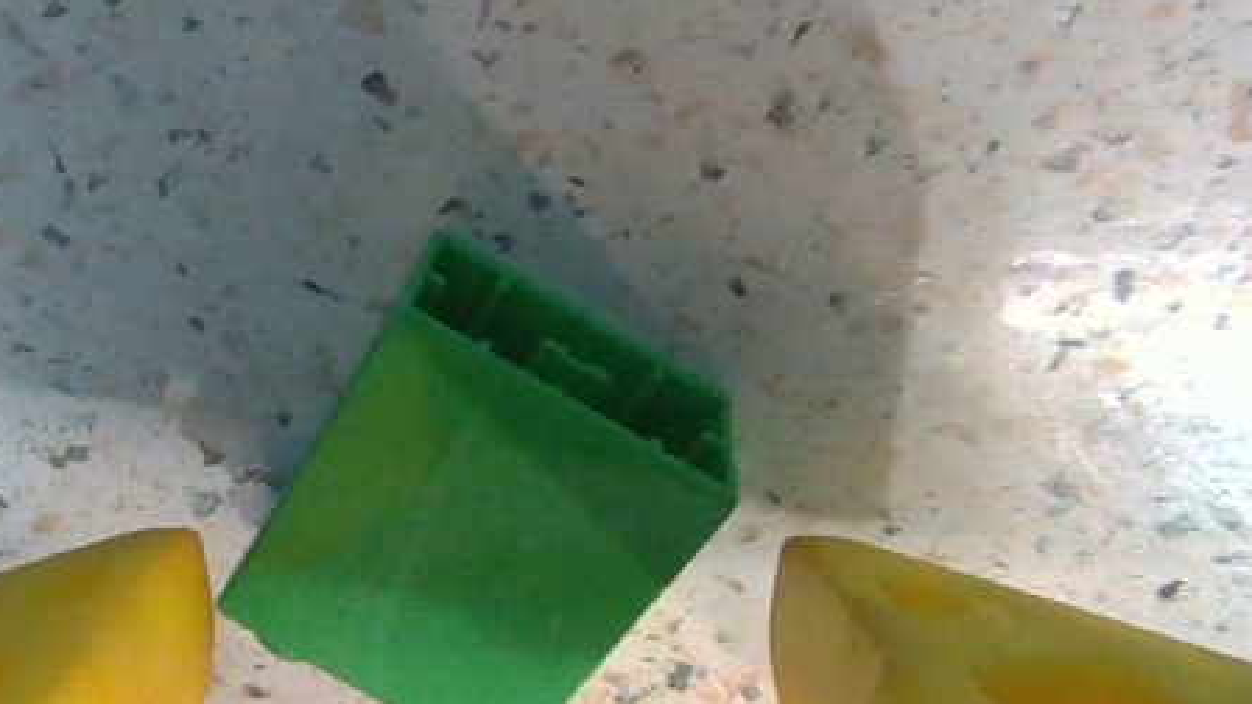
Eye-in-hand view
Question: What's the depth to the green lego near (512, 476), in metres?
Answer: Approximately 0.090 metres

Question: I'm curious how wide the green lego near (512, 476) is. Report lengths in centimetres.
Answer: Approximately 3.1 centimetres

